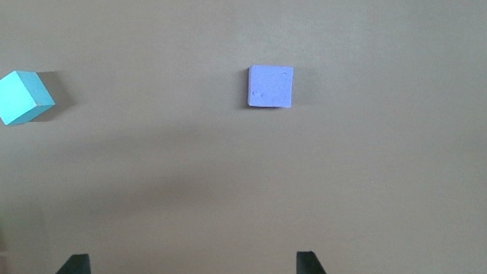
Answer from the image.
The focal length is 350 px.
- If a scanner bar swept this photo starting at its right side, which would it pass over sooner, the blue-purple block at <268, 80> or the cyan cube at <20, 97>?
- The blue-purple block.
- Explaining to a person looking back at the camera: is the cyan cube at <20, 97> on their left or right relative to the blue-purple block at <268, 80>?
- Right.
